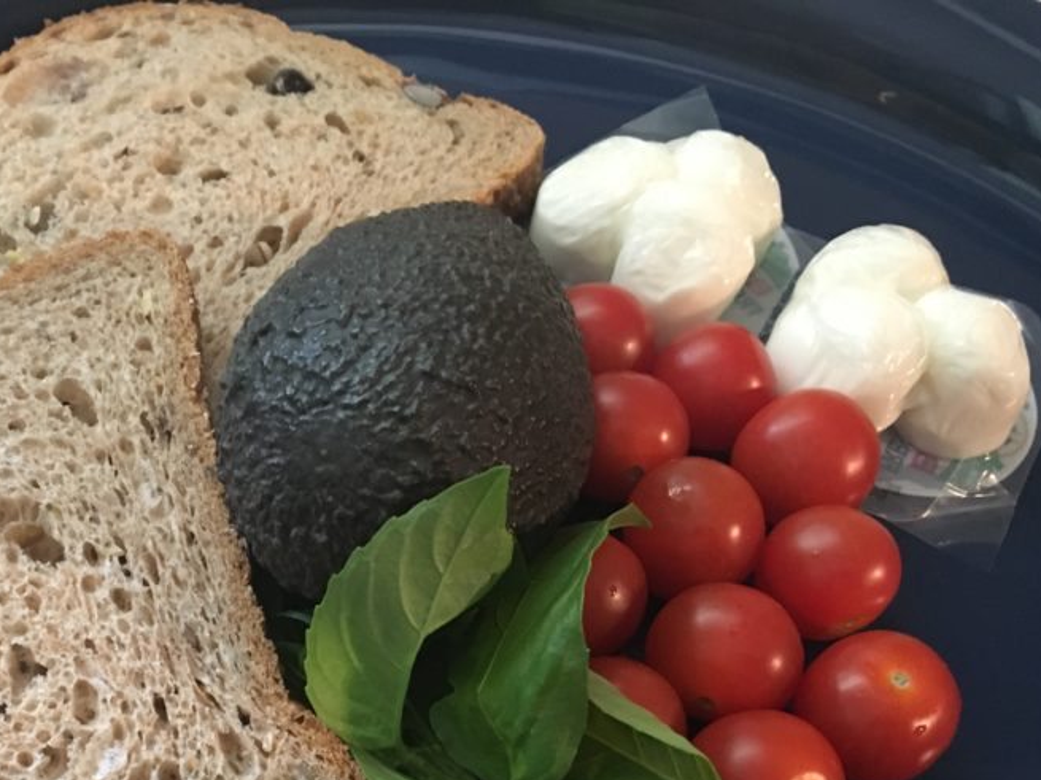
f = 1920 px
<question>how far between the mozzarella ball @ (x=967, y=377) and the avocado @ (x=401, y=386)
Roughly is fine.</question>
<answer>10 cm</answer>
<question>Find which of the mozzarella ball @ (x=967, y=377) and the avocado lies farther from the camera.</question>
<answer>The mozzarella ball</answer>
<question>Which is the far one, the point at (x=898, y=43) or the point at (x=660, y=223)?</question>
<answer>The point at (x=898, y=43)</answer>
<question>how far away is the point at (x=938, y=370) from the camera in this shot
Roughly is fine.</question>
<answer>31 cm</answer>
<question>Find the depth of the point at (x=541, y=691). Roughly is fine.</question>
<answer>25 cm</answer>
<question>Distance from the point at (x=541, y=691) to the point at (x=938, y=370)? Roughly is fine.</question>
<answer>10 cm</answer>
<question>Please give distance of the point at (x=660, y=223) from the point at (x=898, y=43). Roughly is fine.</question>
<answer>8 cm</answer>
